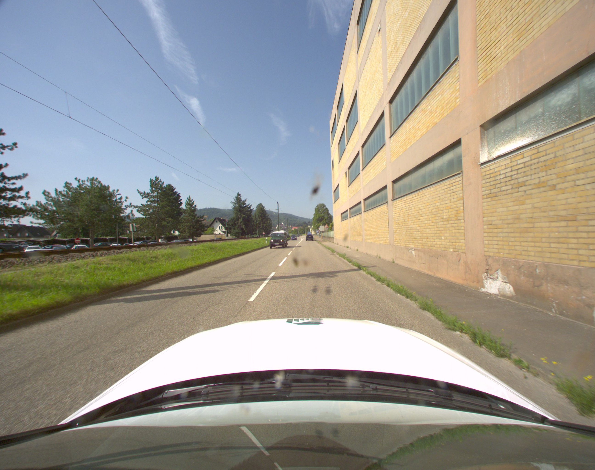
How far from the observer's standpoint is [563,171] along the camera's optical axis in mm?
3438

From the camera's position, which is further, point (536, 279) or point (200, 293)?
point (200, 293)

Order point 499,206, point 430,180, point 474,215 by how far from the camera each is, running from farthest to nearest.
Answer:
point 430,180, point 474,215, point 499,206

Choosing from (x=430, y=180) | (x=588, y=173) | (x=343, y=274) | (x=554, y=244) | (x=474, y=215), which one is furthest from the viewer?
(x=343, y=274)

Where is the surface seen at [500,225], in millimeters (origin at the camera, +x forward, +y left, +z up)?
(4638, -4131, 173)

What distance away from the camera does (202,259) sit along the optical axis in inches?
472

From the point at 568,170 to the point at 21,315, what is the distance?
9454 millimetres

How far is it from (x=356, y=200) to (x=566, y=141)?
14.4 m

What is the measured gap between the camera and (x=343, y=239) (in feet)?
83.2

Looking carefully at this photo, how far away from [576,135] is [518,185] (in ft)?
3.49

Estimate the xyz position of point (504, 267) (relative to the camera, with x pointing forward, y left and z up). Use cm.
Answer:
(458, -417, -69)

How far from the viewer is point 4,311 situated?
391 cm

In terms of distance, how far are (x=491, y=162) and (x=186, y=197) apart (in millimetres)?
53367

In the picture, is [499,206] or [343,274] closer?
[499,206]

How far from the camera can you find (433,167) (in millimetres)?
7197

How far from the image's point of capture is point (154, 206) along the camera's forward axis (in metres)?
36.8

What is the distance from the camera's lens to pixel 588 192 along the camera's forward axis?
316 cm

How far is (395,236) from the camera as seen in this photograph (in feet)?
33.4

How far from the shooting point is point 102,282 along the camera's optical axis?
618 cm

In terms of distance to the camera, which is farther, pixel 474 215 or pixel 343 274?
pixel 343 274

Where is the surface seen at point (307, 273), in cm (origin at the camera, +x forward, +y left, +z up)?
(872, -21, -154)

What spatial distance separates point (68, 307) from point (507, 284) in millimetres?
9238

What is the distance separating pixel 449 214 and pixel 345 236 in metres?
17.6
